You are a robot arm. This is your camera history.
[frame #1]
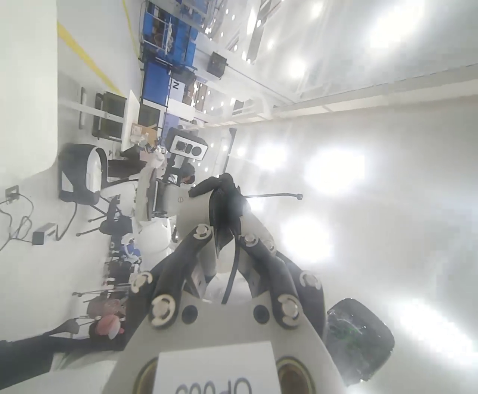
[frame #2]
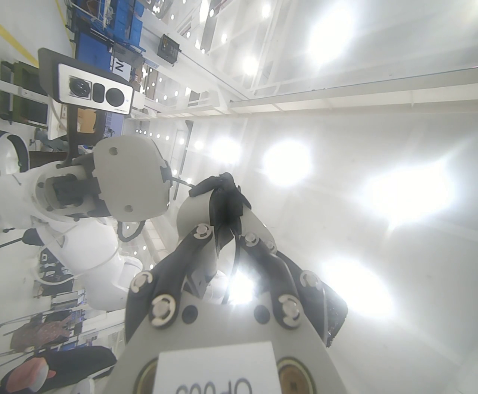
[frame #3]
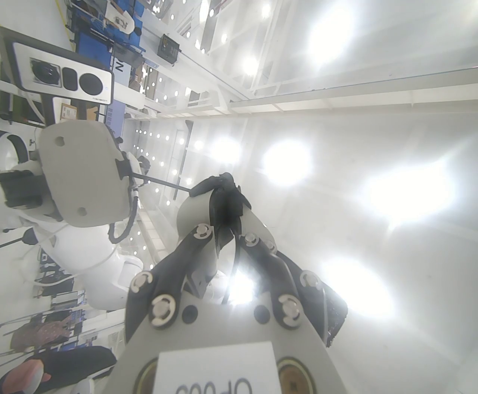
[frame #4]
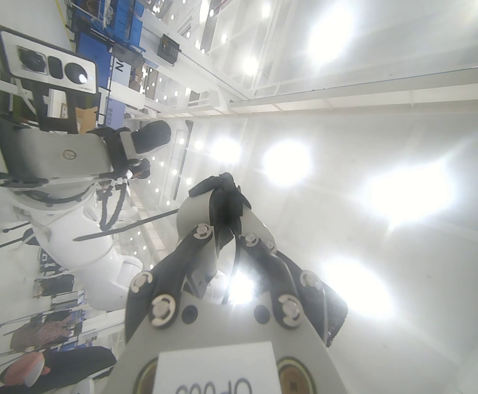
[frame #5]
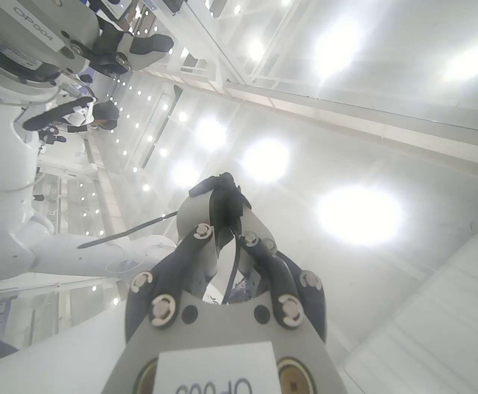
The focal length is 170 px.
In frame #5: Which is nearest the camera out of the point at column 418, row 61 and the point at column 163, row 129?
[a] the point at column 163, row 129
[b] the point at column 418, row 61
b
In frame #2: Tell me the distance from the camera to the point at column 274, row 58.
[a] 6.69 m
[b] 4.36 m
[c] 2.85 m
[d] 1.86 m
b
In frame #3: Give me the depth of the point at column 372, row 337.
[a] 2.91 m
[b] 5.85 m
a
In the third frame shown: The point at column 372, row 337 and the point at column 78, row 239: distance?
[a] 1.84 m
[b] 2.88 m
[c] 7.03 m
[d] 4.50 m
d
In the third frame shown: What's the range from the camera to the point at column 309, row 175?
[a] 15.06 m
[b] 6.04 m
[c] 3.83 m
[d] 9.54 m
c
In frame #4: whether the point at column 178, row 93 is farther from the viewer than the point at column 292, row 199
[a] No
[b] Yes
b
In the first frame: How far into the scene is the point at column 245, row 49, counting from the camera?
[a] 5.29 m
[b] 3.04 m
a
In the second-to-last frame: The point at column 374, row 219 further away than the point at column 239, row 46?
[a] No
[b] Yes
a
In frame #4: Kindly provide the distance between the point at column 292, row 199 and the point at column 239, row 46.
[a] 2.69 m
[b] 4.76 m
b
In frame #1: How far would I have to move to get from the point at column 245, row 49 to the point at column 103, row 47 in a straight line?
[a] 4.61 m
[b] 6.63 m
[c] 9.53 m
a
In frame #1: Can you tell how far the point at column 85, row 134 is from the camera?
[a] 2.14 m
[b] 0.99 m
a
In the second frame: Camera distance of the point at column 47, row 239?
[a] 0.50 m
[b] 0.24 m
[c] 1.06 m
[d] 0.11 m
b
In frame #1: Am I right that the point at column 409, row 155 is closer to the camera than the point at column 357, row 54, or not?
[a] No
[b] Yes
b
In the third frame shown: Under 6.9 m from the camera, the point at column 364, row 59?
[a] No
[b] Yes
b
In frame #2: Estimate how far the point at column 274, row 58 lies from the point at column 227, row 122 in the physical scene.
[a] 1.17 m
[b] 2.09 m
b
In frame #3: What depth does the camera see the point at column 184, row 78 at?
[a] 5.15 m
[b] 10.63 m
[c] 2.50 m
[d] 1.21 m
a
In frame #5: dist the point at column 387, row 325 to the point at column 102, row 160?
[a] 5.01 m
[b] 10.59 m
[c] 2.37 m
b
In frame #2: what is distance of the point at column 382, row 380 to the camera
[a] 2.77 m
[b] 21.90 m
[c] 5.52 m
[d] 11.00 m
a
